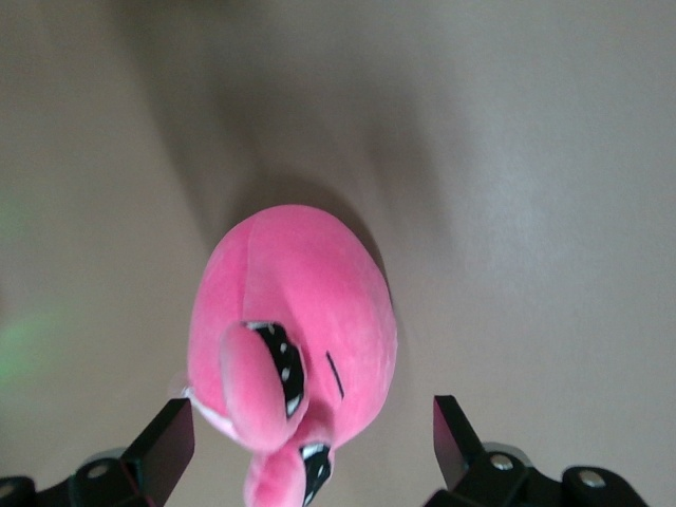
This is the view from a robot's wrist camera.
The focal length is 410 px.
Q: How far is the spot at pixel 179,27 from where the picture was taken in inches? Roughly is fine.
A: The camera is 14 inches from the spot at pixel 179,27.
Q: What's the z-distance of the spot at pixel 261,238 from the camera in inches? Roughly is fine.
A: It's about 11 inches away.
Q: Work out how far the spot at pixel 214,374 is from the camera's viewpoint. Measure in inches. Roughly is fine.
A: Depth: 10 inches.
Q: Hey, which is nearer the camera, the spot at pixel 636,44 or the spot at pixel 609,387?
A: The spot at pixel 636,44.
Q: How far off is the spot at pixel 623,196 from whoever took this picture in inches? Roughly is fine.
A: I'd estimate 12 inches.
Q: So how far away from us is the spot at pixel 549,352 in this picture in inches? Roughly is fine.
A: The spot at pixel 549,352 sits about 13 inches away.
